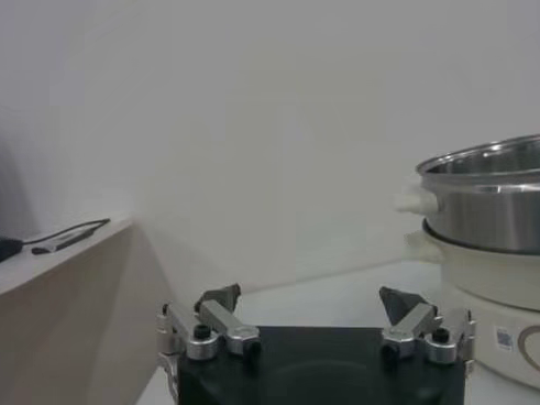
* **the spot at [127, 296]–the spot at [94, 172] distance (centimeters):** 27
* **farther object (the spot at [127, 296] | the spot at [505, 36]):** spot at [127, 296]
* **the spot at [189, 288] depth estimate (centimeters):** 77
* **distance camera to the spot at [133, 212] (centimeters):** 75
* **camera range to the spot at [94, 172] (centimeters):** 73
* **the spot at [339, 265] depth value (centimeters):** 72
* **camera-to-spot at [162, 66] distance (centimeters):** 68
